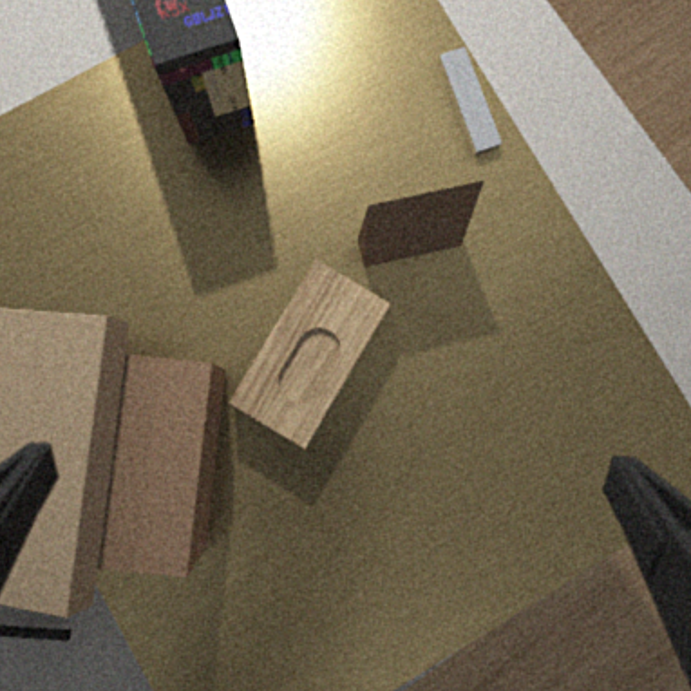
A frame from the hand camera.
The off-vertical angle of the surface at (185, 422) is 90°.
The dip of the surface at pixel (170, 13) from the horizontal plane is 0°.
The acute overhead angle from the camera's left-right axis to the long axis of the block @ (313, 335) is 59°.
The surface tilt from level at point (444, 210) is 75°.
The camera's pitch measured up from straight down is 7°.
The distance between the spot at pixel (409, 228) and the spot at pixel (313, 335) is 8 cm.
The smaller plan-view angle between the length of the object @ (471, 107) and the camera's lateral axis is 70°.
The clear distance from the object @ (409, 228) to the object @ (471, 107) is 4 cm.
